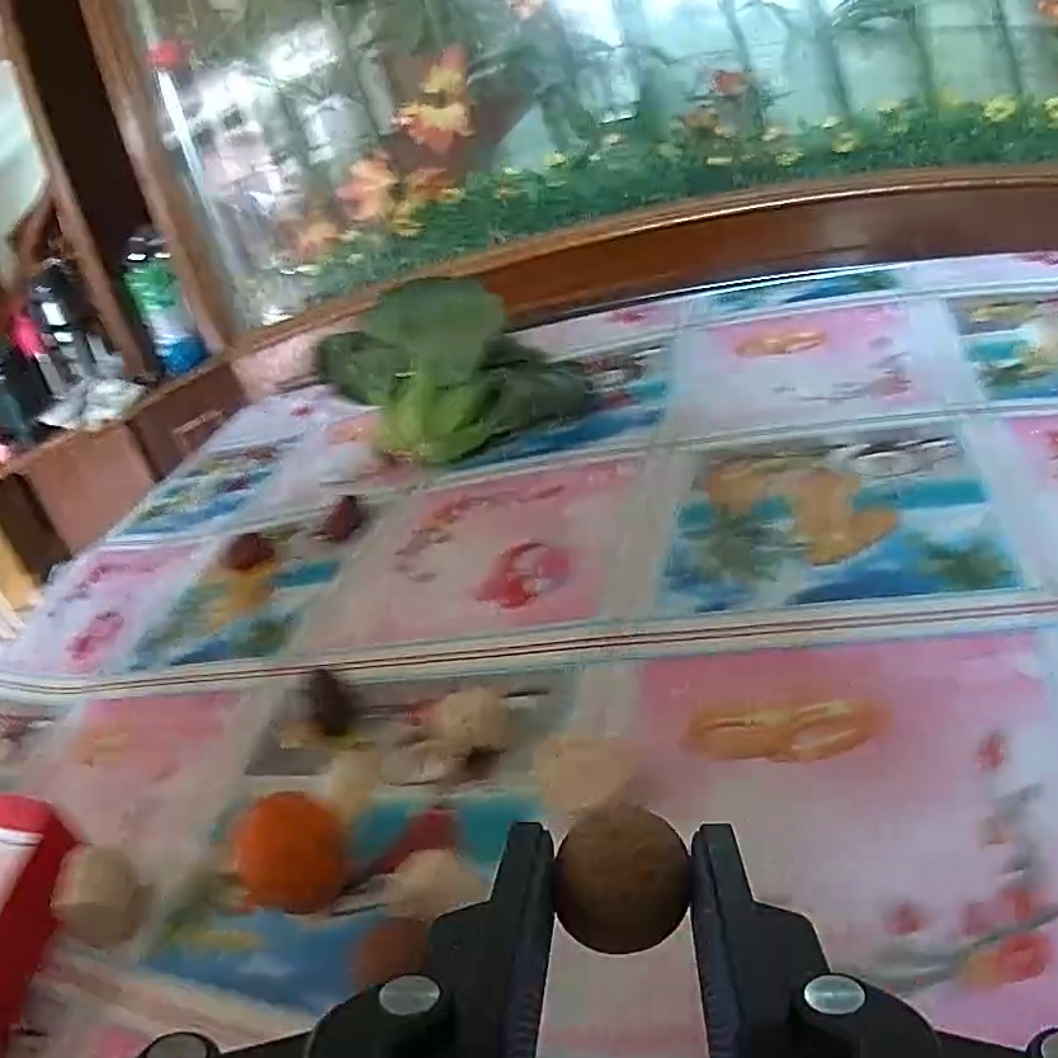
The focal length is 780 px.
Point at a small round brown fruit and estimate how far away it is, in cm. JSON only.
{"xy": [626, 870], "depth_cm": 10.9}
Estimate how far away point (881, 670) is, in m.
0.220
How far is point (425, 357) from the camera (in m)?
0.393
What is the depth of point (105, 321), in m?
1.425
